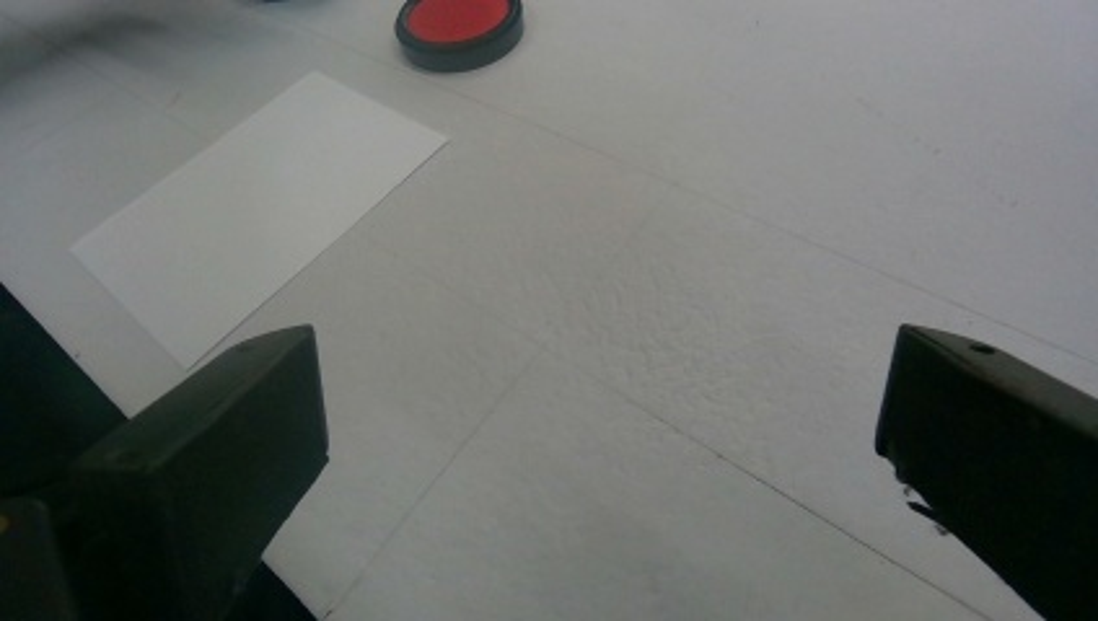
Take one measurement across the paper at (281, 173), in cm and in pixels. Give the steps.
Physical size: about 14.6 cm
Opposite edges: (128, 309), (367, 98)
Apparent size = sqrt((367 - 128)^2 + (309 - 98)^2) = 319 px
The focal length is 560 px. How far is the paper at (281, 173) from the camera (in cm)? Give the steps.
Distance from the camera = focal length * physical size / apparent size = 560 * 14.6 / 319 = 25.6 cm
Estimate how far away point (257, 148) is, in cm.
27.5
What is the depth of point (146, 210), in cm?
26.1
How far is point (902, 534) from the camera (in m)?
0.157
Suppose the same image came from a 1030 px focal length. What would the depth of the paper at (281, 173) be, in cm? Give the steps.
Distance from the camera = focal length * physical size / apparent size = 1030 * 14.6 / 319 = 47.1 cm
